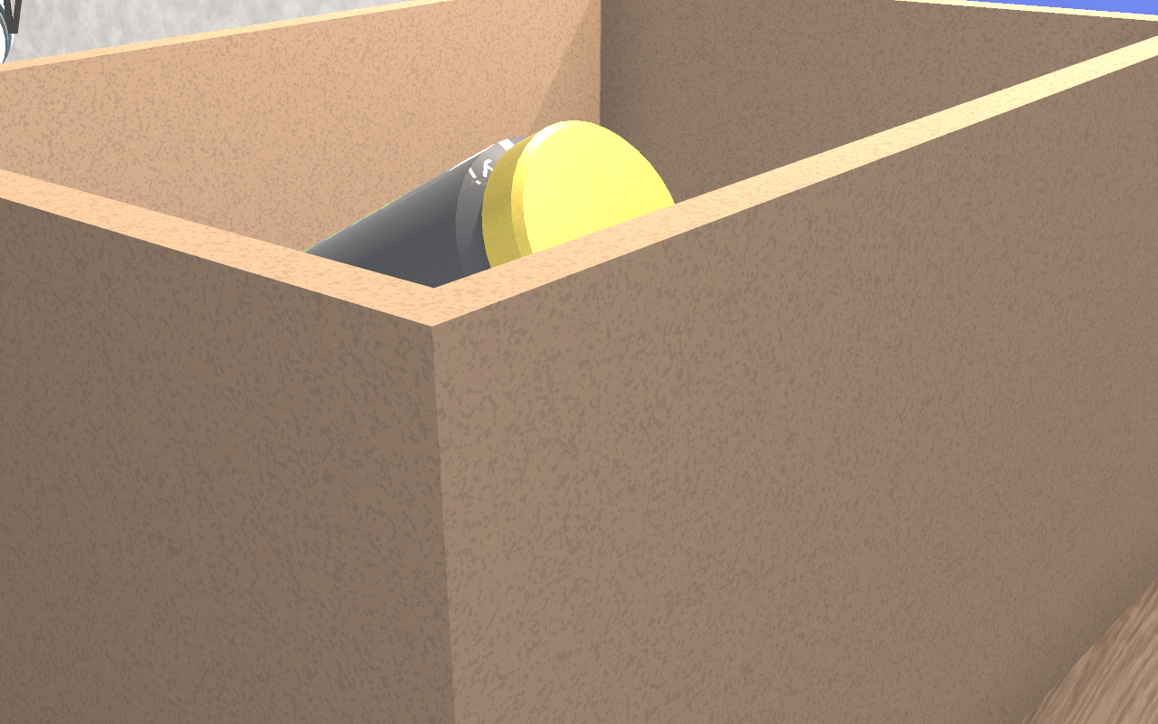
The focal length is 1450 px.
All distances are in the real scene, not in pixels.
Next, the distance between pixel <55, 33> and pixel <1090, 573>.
approx 478.1 cm
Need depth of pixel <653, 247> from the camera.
That's 27.5 cm.
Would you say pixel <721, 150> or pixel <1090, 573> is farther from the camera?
That would be pixel <721, 150>.
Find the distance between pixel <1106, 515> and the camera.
52.0 cm, roughly.
